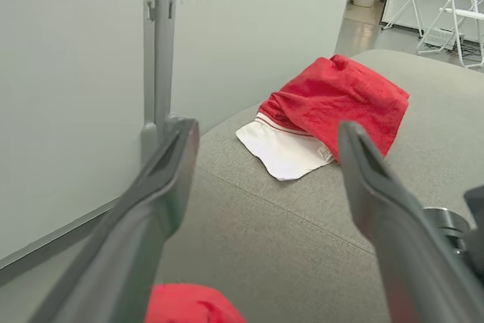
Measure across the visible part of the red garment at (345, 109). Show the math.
Real size ≈ 17.7 cm
Edge pixels: (294, 78), (394, 139)
Size in pixels = √((394 - 294)² + (139 - 78)²) = 117 px
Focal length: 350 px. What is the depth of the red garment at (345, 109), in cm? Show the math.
Depth = focal length · real size / size in pixels = 350 · 17.7 / 117 = 52.9 cm
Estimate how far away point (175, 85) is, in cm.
81.2
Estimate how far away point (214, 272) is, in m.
0.477
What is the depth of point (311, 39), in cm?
132.8
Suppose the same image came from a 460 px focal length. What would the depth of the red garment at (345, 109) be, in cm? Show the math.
Depth = focal length · real size / size in pixels = 460 · 17.7 / 117 = 69.6 cm
